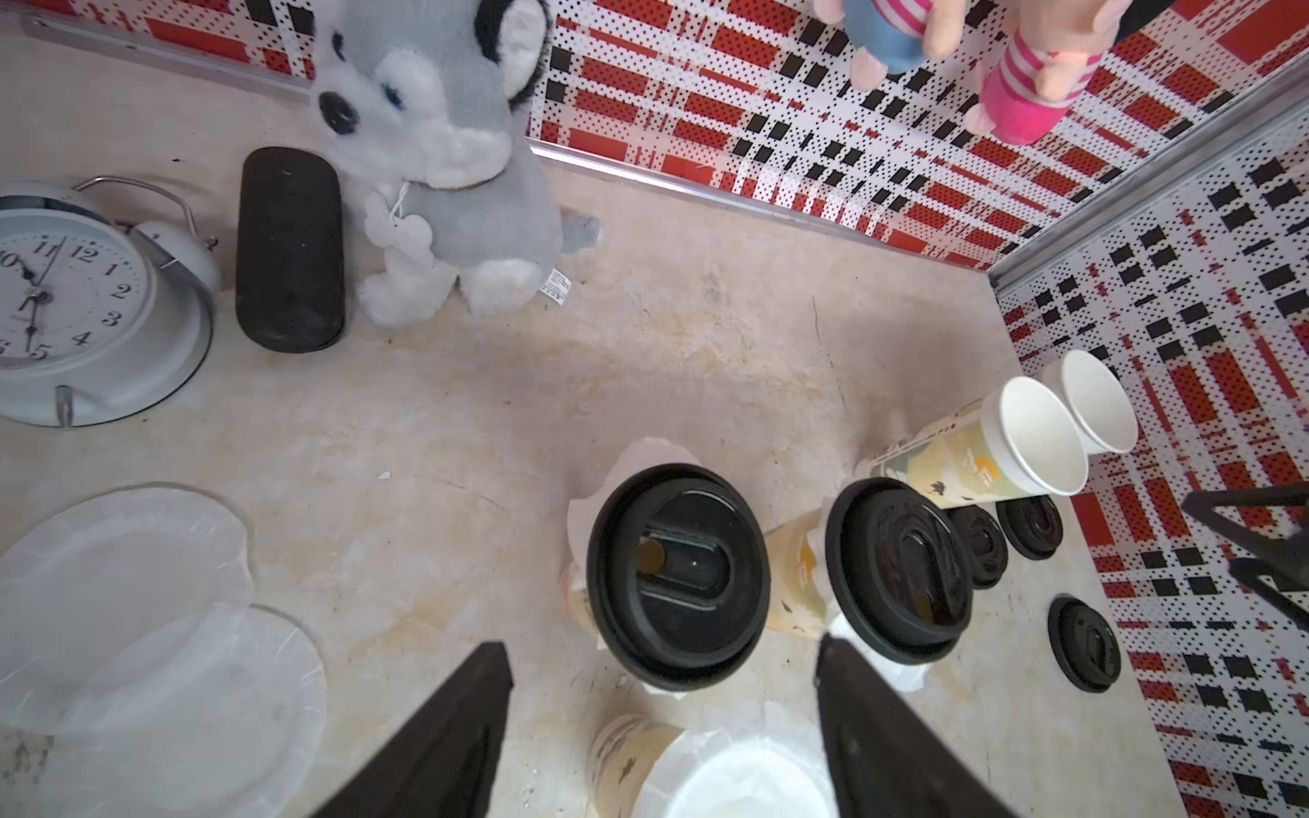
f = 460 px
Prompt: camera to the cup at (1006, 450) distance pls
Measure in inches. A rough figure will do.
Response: Around 13 in.

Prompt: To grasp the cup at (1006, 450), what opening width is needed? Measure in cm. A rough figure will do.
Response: Around 7 cm.

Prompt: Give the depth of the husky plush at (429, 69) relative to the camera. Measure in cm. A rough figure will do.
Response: Around 23 cm.

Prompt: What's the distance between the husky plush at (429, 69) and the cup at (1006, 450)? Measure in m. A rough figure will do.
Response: Around 0.42 m.

